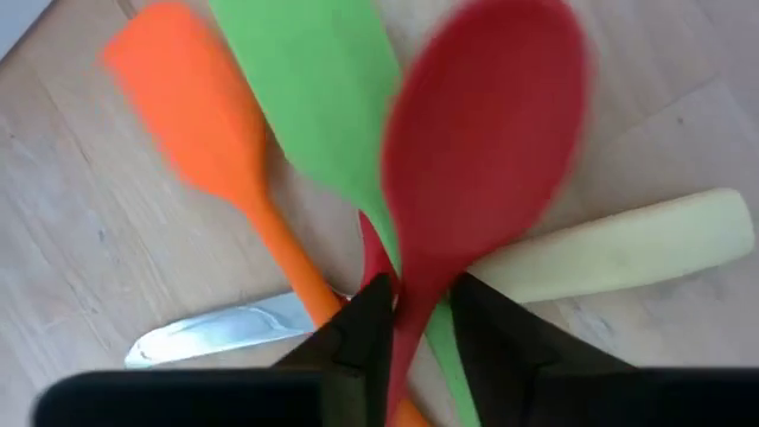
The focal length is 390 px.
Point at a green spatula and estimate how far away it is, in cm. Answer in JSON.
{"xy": [314, 83], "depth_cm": 9.8}
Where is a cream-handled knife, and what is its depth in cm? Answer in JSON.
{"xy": [617, 250], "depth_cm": 10.4}
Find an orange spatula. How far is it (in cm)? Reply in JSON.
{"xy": [196, 108], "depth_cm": 12.2}
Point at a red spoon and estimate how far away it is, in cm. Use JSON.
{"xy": [480, 142], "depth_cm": 9.2}
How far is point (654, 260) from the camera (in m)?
0.102
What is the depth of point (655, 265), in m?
0.102
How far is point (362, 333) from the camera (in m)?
0.069
